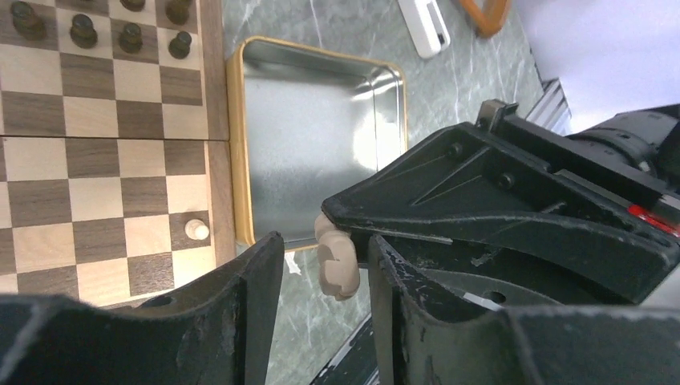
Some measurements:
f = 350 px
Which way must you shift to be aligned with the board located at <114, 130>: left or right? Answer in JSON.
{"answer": "left"}
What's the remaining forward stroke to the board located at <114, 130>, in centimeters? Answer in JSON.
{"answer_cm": 11.2}
